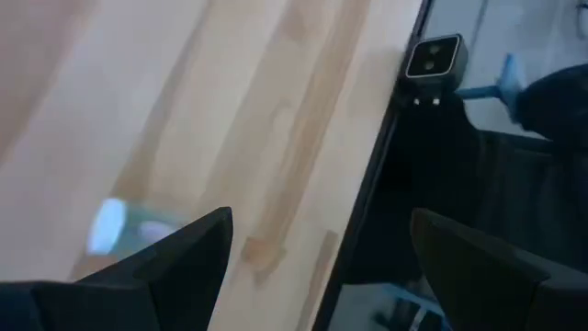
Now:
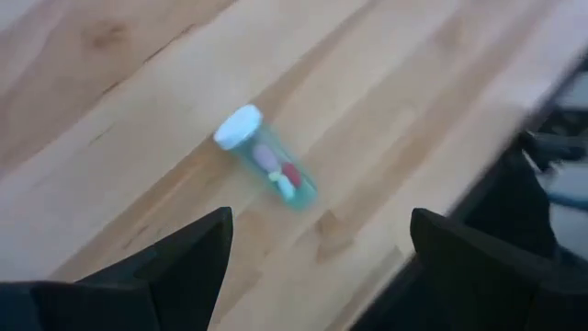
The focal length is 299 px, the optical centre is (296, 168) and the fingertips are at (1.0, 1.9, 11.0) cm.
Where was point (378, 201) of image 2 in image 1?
[293, 204]
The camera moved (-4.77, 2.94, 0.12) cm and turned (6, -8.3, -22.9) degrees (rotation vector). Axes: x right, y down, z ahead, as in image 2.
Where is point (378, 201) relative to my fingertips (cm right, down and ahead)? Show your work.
In image 1: (293, 204)
Lens distortion: small
With the camera's turn undone = (293, 204) rotated by (-6, 8.3, 22.9) degrees = (315, 240)
Shift in x = 315 - 378 = -63 px
Pixels from centre = 315 - 296 = 19 px
Depth = (focal length * move right - pixels from centre * move ahead) / shift = (299 * (-4.77) - 19 * 0.12) / (-63) = (-1426.23 - 2.28) / (-63) = -1428.51 / (-63) = 22.7 cm
Right of the camera = (x - centre x) * depth / focal length = (378 - 296) * 22.7 / 299 = 6.2 cm
Down from the camera = (y - centre y) * depth / focal length = (201 - 168) * 22.7 / 299 = 2.5 cm
Offset = (right, down, depth) - fingertips = (6.2, 2.5, 22.7) - (1.0, 1.9, 11.0) = (5.2, 0.6, 11.7) cm
Between the fingers? no
